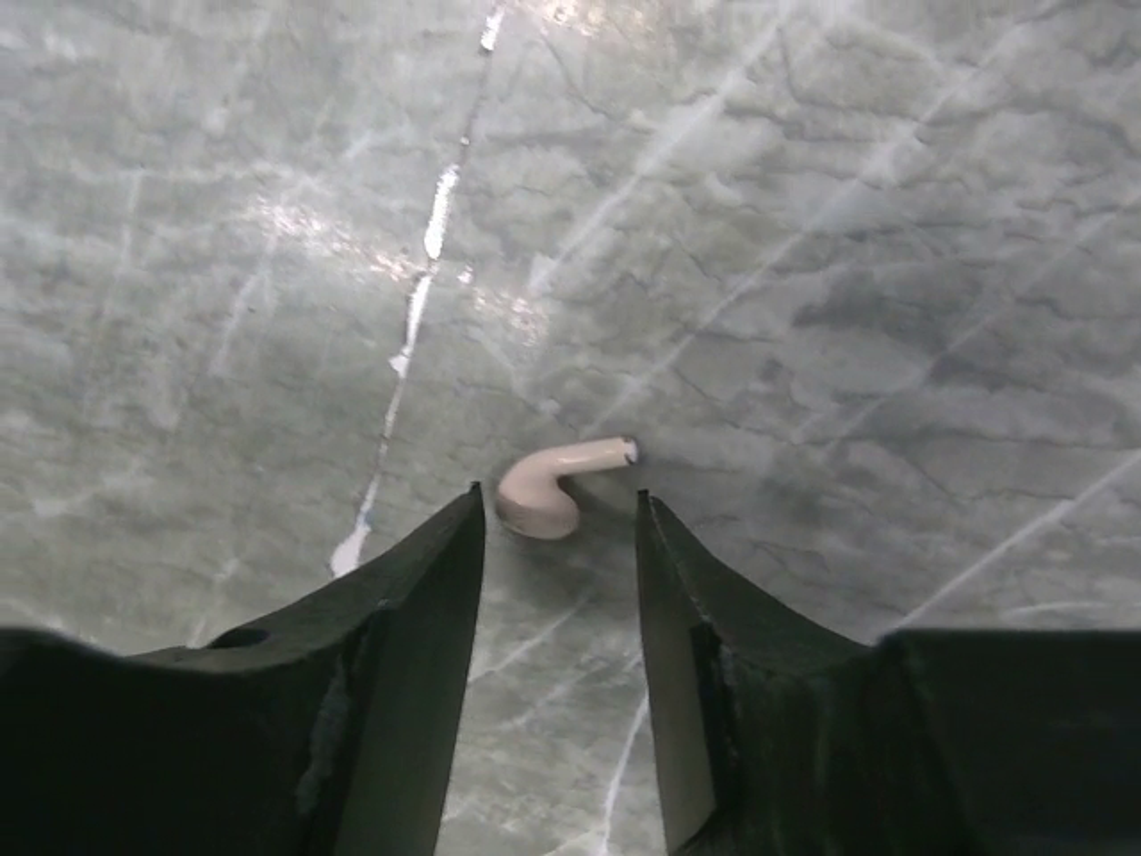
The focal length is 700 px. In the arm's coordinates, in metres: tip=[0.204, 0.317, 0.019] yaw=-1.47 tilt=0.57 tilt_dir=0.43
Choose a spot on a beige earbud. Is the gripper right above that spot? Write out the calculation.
Beige earbud: pixel (532, 507)
Where the gripper would land: (558, 511)
Error right in the picture ≈ -0.006 m
Error up in the picture ≈ 0.001 m
Picture right, in the arm's axes = (cos(yaw), sin(yaw)) = (cos(-1.47), sin(-1.47)) = (0.101, -0.995)
Picture up, in the arm's axes = (-sin(yaw), cos(yaw)) = (0.995, 0.101)
Move = error right × picture right + error up × picture up = -0.006 × (0.101, -0.995) + 0.001 × (0.995, 0.101) = (0.000, 0.006) m
New position = tip + move = (0.204, 0.317) + (0.000, 0.006) = (0.204, 0.323) m
Distance to move = √(0.000² + 0.006²) = 0.006 m
Lined up (within 0.02 m)? 0.006 < 0.02, so yes
